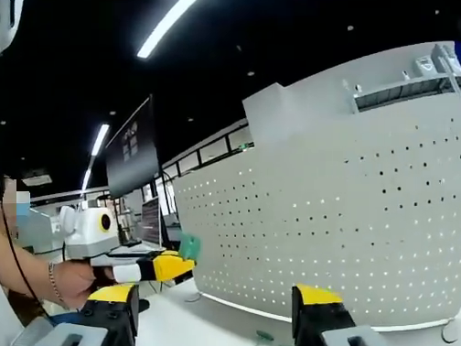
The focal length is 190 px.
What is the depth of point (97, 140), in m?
3.104
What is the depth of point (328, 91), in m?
2.047
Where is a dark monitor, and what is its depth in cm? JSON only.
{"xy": [133, 145], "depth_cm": 83.0}
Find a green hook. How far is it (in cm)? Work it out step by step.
Position in the image: (189, 244)
Edges: (188, 258), (192, 235)
Size in the image = √((192 - 188)² + (258 - 235)²) = 23 px
True size ≈ 2.8 cm
Depth = focal length · true size / size in the image = 190 · 2.8 / 23 = 23.1 cm
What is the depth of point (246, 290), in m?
0.418
